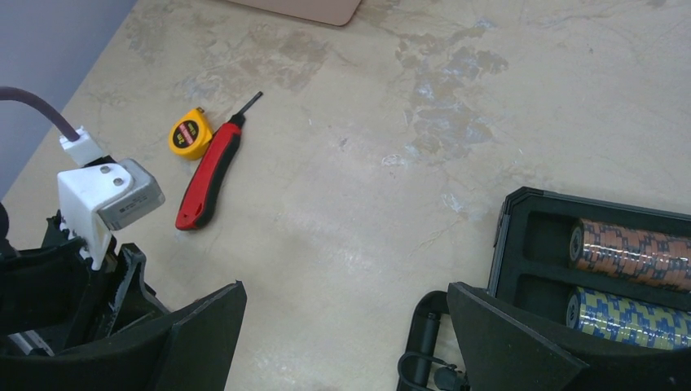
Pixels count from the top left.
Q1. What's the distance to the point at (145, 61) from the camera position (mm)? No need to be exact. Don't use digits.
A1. Five hundred forty-five millimetres.

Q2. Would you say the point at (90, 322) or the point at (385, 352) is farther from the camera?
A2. The point at (385, 352).

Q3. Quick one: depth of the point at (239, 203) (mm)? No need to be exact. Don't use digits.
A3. Four hundred twenty-five millimetres.

